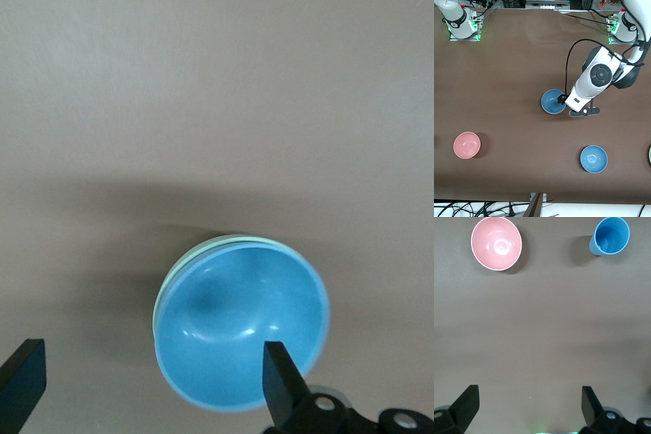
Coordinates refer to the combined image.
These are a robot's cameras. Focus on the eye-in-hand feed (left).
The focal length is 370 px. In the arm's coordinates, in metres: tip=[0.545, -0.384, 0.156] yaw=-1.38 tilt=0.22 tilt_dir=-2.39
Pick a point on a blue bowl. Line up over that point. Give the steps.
Blue bowl: pixel (242, 325)
Spot straight below the gripper: (144, 232)
Offset right in the image ≈ 0.084 m
Offset up in the image ≈ -0.089 m
Image right, in the arm's axes = (cos(yaw), sin(yaw)) = (cos(-1.38), sin(-1.38)) = (0.190, -0.982)
Image up, in the arm's axes = (-sin(yaw), cos(yaw)) = (0.982, 0.190)
Move = offset right × image right + offset up × image up = 0.084 × (0.190, -0.982) + (-0.089) × (0.982, 0.190) = (-0.071, -0.099) m
New position = tip + move = (0.545, -0.384) + (-0.071, -0.099) = (0.474, -0.483) m
Distance to move = √((-0.071)² + (-0.099)²) = 0.122 m
Already lined up (within 0.02 m)? 0.122 ≥ 0.02, so no
